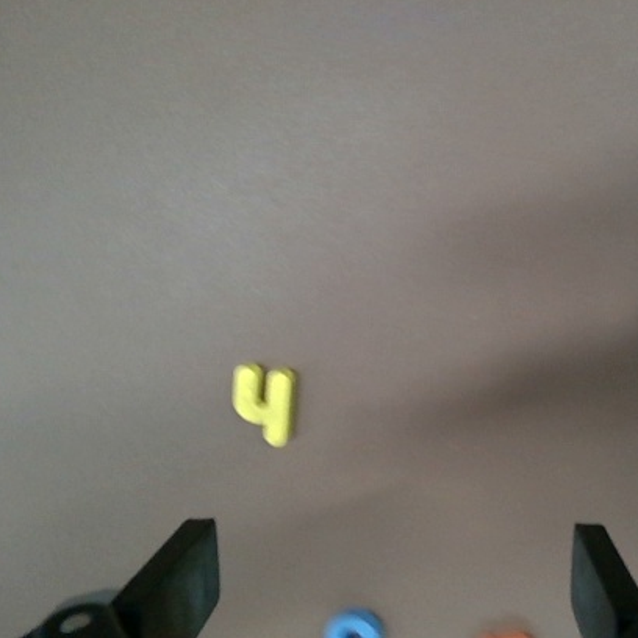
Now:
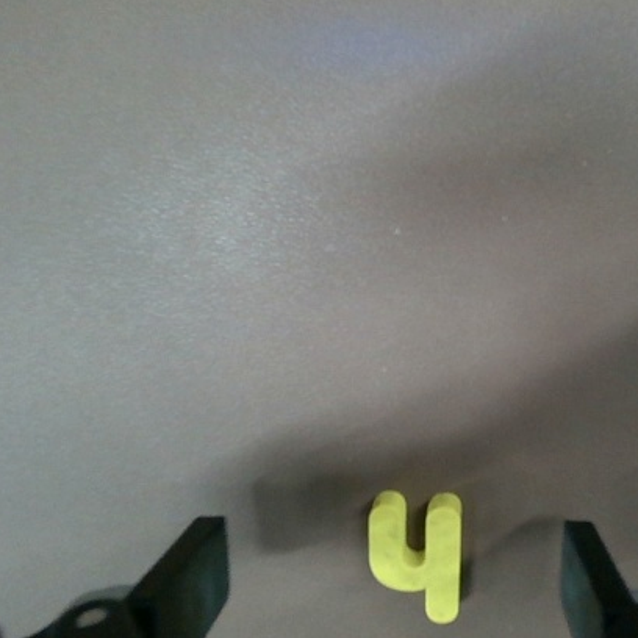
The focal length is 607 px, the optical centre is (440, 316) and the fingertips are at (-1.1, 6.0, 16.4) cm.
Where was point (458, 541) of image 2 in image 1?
[288, 395]
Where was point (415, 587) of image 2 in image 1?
[260, 421]
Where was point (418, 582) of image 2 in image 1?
[262, 418]
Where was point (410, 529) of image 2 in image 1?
[259, 384]
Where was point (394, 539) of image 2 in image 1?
[250, 389]
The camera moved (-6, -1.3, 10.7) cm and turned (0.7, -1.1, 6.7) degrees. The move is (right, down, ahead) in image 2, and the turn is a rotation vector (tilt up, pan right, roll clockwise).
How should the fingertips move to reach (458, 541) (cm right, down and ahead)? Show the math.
Match in image 1: (288, 395)
Lens distortion: small
With the camera's turn undone = (288, 395) rotated by (-0.7, 1.1, -6.7) degrees = (311, 419)
Shift in x = 311 − 458 = -147 px
Pixels from centre = 311 − 440 = -129 px
Depth = (focal length × move right − pixels from centre × move ahead) / shift = (607 × (-6) − (-129) × 10.7) / (-147) = (-3642 − (-1380.3)) / (-147) = -2261.7 / (-147) = 15.4 cm
Right of the camera = (x − centre x) × depth / focal length = (458 − 440) × 15.4 / 607 = 0.5 cm
Down from the camera = (y − centre y) × depth / focal length = (541 − 316) × 15.4 / 607 = 5.7 cm
From the fingertips = (right, down, depth) − fingertips = (0.5, 5.7, 15.4) − (-1.1, 6.0, 16.4) = (1.6, -0.3, -1.0) cm
Between the fingers? yes
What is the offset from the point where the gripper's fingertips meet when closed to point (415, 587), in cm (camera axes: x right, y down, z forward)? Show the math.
Match in image 1: (260, 421)
Lens distortion: small
With the camera's turn undone = (260, 421) rotated by (-0.7, 1.1, -6.7) degrees = (286, 448)
Shift in y = 448 − 587 = -139 px
Pixels from centre = 448 − 316 = 132 px
Depth = (focal length × move down − pixels from centre × move ahead) / shift = (607 × (-1.3) − 132 × 10.7) / (-139) = (-789.1 − 1412.4) / (-139) = -2201.5 / (-139) = 15.8 cm
Right of the camera = (x − centre x) × depth / focal length = (415 − 440) × 15.8 / 607 = -0.7 cm
Down from the camera = (y − centre y) × depth / focal length = (587 − 316) × 15.8 / 607 = 7.1 cm
From the fingertips = (right, down, depth) − fingertips = (-0.7, 7.1, 15.8) − (-1.1, 6.0, 16.4) = (0.4, 1.1, -0.6) cm
Between the fingers? maybe
